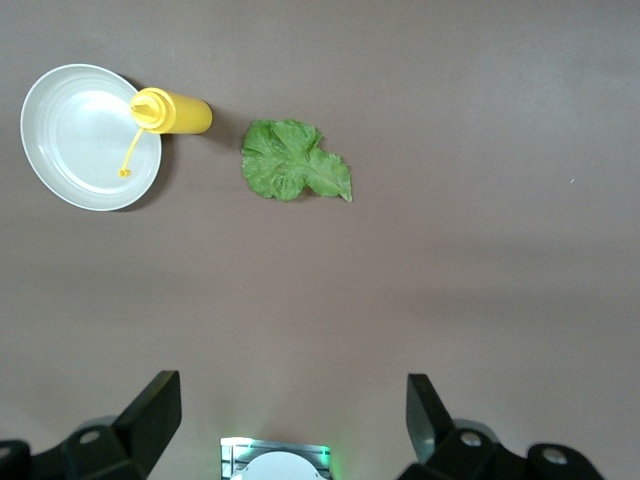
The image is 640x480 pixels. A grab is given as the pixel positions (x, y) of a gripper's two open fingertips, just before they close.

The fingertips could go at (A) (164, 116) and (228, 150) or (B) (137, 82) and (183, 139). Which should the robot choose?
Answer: B

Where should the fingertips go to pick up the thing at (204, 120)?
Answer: [[160, 143], [162, 78]]

